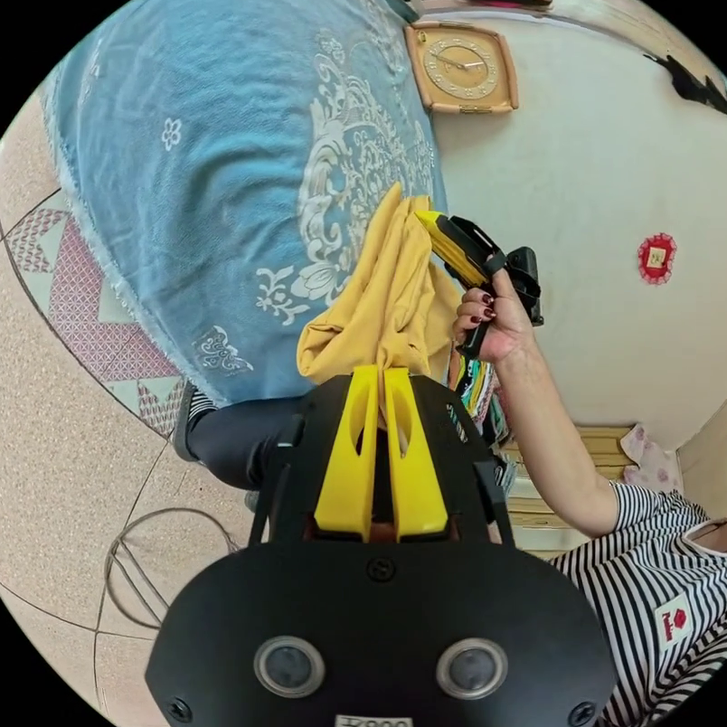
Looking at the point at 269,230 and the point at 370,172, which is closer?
the point at 269,230

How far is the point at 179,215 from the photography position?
0.473 feet

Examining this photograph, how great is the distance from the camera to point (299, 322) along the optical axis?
0.728 feet

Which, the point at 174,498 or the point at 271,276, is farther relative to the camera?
the point at 174,498

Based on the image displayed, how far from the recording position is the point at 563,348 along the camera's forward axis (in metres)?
1.205

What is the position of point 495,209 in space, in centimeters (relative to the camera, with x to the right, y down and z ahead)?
(52.9, -64.8, 86.0)

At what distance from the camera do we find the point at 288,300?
0.675 ft

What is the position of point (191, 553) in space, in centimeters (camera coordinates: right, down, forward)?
(-51.8, 53.9, 51.4)

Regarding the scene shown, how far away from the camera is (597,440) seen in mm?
1412

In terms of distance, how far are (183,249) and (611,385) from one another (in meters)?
2.129

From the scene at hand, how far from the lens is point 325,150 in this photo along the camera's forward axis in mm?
171

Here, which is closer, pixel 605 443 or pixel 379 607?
pixel 379 607

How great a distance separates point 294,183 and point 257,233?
4.4 cm

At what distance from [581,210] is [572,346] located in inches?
31.16

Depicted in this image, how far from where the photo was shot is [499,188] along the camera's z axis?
2.593 feet

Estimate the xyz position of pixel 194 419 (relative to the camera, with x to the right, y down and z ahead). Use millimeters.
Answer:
(-391, 122, 510)

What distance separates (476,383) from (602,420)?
59.49 inches

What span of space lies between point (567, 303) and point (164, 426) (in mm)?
1668

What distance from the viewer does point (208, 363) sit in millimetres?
309

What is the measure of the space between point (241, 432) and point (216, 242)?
0.220m

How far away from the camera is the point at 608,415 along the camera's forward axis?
1.396m

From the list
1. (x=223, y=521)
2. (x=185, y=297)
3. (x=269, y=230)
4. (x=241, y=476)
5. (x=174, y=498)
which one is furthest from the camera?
(x=223, y=521)

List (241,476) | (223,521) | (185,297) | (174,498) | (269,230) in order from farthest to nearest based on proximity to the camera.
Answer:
(223,521) > (174,498) > (241,476) > (185,297) > (269,230)
